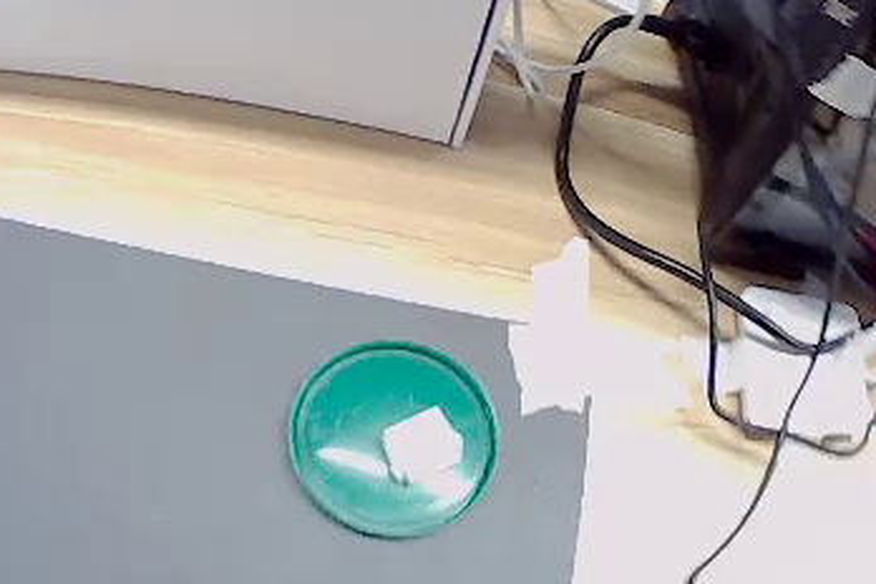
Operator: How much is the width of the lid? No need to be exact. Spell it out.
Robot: Three inches.
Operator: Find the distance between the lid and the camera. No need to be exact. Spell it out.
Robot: Twelve inches.
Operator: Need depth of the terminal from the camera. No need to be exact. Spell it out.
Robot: Eleven inches.
